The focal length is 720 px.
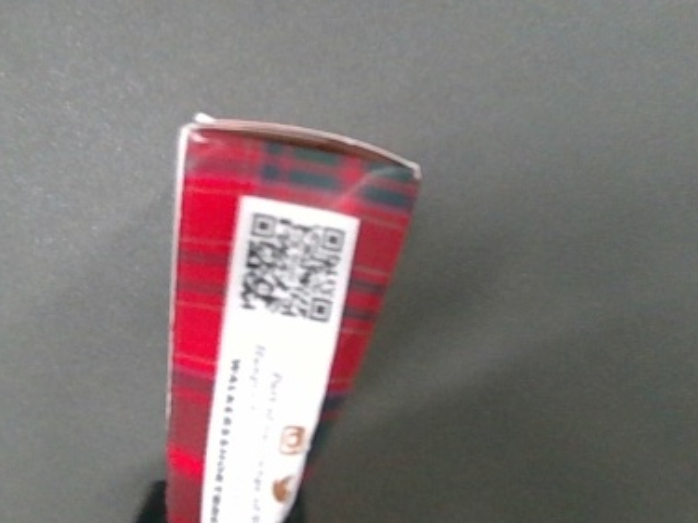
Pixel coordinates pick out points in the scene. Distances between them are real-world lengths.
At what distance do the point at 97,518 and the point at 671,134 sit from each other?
0.213m

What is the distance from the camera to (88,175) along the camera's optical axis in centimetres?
20.9

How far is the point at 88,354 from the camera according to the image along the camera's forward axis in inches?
8.41

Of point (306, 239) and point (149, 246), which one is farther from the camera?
point (149, 246)

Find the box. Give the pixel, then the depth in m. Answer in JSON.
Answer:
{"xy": [278, 363], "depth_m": 0.114}

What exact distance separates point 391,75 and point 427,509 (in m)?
0.135

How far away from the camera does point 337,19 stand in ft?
0.706

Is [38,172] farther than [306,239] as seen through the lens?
Yes

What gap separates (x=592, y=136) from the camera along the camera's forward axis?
228 millimetres

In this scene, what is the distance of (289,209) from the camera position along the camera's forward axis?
0.110 metres

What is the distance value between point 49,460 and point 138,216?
0.267 ft

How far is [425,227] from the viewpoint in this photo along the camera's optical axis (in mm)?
223

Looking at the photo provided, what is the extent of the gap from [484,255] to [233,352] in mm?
129

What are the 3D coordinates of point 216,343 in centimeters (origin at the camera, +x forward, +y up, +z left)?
(11.3, -1.3, 2.1)

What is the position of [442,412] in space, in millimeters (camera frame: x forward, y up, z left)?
(229, -47, -29)

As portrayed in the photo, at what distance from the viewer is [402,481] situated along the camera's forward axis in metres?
0.229

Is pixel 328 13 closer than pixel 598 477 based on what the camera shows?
Yes

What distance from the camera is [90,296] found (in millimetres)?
212
